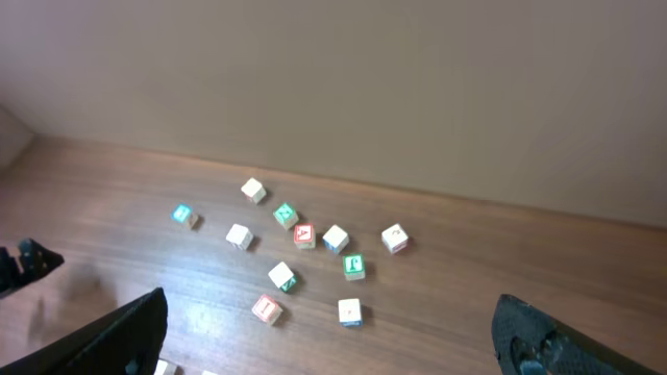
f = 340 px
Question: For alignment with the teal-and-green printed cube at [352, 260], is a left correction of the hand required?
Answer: no

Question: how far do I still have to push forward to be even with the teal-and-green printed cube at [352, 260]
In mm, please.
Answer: 352 millimeters

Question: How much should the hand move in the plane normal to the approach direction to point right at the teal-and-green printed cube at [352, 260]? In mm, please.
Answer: 32 millimeters to the right, then 247 millimeters down

